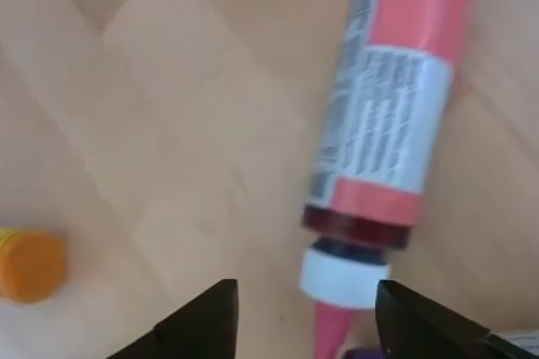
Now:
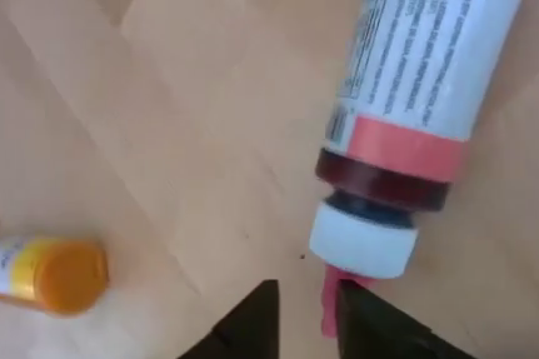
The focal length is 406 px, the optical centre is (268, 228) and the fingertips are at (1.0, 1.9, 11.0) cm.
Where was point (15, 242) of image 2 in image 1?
out of view
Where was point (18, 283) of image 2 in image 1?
out of view
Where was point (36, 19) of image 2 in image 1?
[13, 18]
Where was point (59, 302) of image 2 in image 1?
[17, 290]
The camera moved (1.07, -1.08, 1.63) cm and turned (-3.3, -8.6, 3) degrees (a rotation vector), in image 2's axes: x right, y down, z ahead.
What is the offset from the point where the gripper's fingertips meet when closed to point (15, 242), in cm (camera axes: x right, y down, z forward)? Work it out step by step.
Same point in image 1: out of view, so can't triangulate
Estimated depth ≈ 19.1 cm
Right of the camera = (x − centre x) × depth ÷ focal length = (15 − 268) × 19.1 ÷ 406 = -11.9 cm
Down from the camera = (y − centre y) × depth ÷ focal length = (242 − 228) × 19.1 ÷ 406 = 0.7 cm
Offset = (right, down, depth) − fingertips = (-11.9, 0.7, 19.1) − (1.0, 1.9, 11.0) = (-12.9, -1.2, 8.1) cm
Would closing now pinch that exact spot? no
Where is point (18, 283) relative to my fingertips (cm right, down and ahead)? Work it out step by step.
Same point in image 1: out of view, so can't triangulate
Estimated depth ≈ 17.5 cm
Right of the camera = (x − centre x) × depth ÷ focal length = (18 − 268) × 17.5 ÷ 406 = -10.8 cm
Down from the camera = (y − centre y) × depth ÷ focal length = (283 − 228) × 17.5 ÷ 406 = 2.4 cm
Offset = (right, down, depth) − fingertips = (-10.8, 2.4, 17.5) − (1.0, 1.9, 11.0) = (-11.8, 0.5, 6.5) cm
Would closing now pinch that exact spot? no
